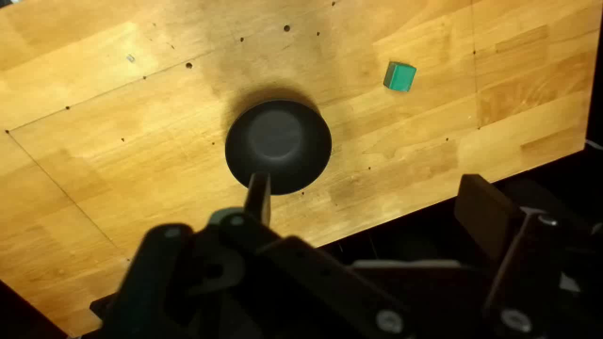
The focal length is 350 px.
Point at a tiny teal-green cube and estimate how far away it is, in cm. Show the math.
Location: (401, 77)
Edges: (385, 73), (412, 81)
Apparent span = sqrt((412 - 385)^2 + (81 - 73)^2) = 28 px
Real span ≈ 4.6 cm
Distance from the camera = focal length * real span / apparent span = 350 * 4.6 / 28 = 57.5 cm
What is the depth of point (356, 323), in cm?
6.9
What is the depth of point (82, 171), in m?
0.579
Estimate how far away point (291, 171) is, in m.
0.612
